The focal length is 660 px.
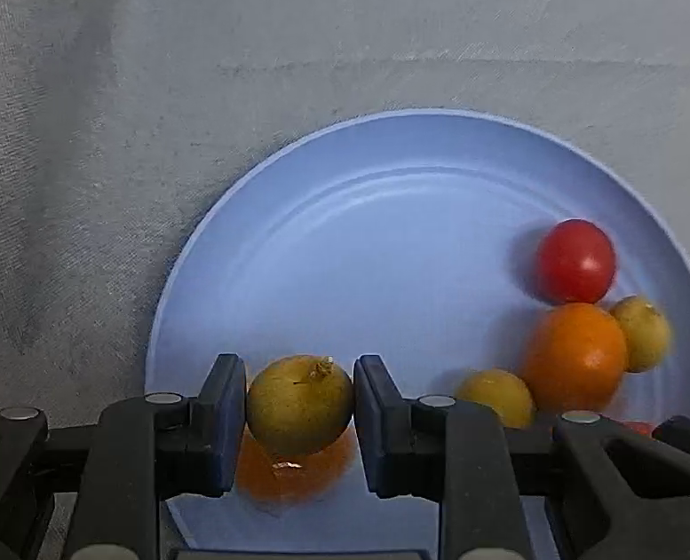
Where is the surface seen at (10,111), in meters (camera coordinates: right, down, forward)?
(-0.106, -0.052, 0.185)

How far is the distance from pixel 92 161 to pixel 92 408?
0.094m

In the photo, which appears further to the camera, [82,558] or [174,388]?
[174,388]

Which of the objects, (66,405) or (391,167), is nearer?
(66,405)

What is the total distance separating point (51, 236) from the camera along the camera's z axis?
20.6 cm

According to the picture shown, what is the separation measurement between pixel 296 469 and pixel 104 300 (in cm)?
8.6

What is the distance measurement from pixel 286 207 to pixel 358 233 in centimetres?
2.7

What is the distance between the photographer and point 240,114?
0.258 meters

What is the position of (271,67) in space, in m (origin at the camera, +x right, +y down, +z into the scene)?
(-0.031, -0.090, 0.270)

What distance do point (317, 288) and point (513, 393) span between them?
0.075 m

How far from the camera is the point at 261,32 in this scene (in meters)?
0.278

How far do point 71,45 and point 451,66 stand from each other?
0.529 ft

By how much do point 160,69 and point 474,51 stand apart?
14.0 centimetres

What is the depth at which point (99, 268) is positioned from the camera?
21.5 cm

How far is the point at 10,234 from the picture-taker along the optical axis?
7.30 inches

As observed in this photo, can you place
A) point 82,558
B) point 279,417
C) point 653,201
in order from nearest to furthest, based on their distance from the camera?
point 82,558 < point 279,417 < point 653,201

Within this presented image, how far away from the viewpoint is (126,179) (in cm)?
23.5

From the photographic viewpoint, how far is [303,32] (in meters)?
0.280

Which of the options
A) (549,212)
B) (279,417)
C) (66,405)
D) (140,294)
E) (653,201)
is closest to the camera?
(279,417)

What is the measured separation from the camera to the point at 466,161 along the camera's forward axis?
0.793ft

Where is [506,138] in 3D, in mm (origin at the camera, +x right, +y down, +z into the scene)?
(61, -52, 237)

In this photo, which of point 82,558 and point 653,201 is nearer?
point 82,558

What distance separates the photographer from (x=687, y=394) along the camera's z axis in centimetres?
21.2
